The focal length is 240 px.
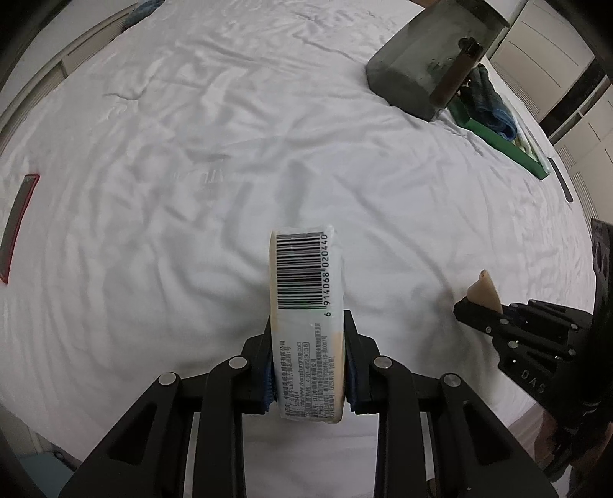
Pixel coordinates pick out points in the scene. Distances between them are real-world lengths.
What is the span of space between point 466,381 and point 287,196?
0.226m

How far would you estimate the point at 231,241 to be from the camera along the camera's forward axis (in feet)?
0.522

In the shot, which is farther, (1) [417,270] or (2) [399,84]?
(2) [399,84]

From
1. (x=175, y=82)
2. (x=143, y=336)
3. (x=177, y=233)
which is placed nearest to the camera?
(x=143, y=336)

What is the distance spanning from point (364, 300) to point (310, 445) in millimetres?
114

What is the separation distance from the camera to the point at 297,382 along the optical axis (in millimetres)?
78

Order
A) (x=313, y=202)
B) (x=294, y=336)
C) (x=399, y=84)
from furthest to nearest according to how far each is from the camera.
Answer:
(x=399, y=84), (x=313, y=202), (x=294, y=336)

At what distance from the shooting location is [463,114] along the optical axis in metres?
0.276

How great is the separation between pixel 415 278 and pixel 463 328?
7.0 cm

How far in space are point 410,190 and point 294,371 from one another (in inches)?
7.58

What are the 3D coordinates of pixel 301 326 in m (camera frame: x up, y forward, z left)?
(-0.023, 0.079, 0.002)

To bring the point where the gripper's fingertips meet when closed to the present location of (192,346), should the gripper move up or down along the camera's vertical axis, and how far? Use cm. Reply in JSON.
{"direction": "down", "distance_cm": 2.3}

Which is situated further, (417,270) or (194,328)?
(417,270)

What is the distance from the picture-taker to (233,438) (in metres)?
0.045

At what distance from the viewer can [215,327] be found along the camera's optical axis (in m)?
0.143

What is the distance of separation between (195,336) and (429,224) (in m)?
0.212

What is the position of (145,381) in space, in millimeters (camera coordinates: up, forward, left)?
(-87, 121, 114)

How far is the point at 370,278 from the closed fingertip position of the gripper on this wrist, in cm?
6.5

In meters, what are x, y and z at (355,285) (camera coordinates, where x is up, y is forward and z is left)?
(-0.020, 0.168, -0.034)

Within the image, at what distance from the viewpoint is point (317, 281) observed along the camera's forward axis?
0.079 m

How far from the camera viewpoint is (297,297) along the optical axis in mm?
80

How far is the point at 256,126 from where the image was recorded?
0.649 ft

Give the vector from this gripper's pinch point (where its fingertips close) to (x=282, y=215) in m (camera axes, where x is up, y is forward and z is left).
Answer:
(0.066, 0.039, 0.018)

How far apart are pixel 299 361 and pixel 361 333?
92 mm

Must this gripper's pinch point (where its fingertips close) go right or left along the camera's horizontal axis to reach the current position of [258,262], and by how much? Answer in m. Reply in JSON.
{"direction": "left", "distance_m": 0.033}

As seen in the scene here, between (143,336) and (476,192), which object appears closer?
(143,336)

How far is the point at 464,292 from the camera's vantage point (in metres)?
0.184
